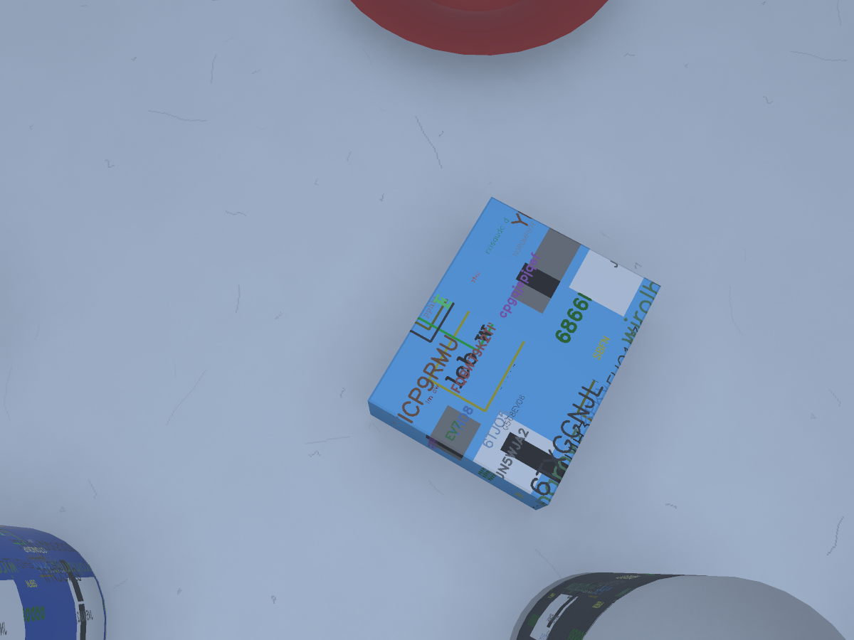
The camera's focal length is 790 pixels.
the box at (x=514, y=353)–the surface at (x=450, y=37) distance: 14.7 cm
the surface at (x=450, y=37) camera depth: 34.3 cm
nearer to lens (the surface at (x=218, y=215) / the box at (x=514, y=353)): the box at (x=514, y=353)
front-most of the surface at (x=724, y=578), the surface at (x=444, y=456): the surface at (x=724, y=578)
